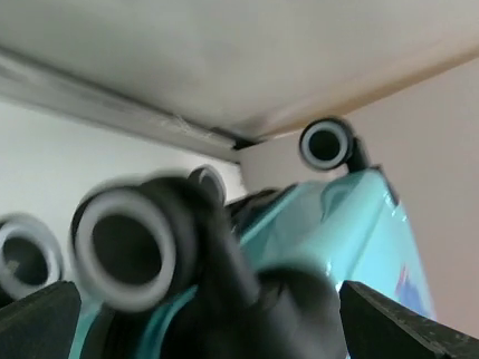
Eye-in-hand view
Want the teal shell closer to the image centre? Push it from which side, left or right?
right
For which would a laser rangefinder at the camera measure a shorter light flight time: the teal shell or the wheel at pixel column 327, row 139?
the teal shell
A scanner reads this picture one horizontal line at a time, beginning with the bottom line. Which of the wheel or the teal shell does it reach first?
the teal shell
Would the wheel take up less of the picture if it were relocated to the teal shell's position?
no
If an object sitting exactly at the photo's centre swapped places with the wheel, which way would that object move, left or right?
right
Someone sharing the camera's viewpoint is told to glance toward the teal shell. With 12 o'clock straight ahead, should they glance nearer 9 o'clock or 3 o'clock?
3 o'clock
